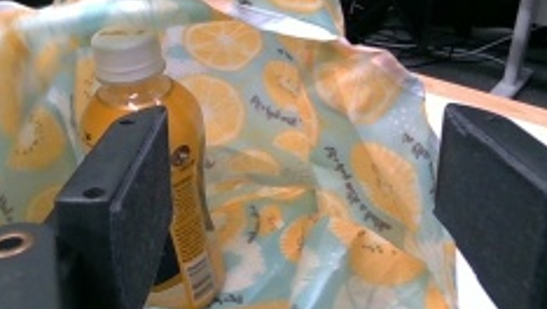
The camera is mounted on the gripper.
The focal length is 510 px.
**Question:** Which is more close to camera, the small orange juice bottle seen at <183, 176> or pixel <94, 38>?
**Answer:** pixel <94, 38>

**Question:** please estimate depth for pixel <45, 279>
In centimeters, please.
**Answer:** 5.9 cm

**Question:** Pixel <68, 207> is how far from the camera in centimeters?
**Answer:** 6.9 cm

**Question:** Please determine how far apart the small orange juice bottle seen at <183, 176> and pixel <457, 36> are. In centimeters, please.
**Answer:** 211.8 cm

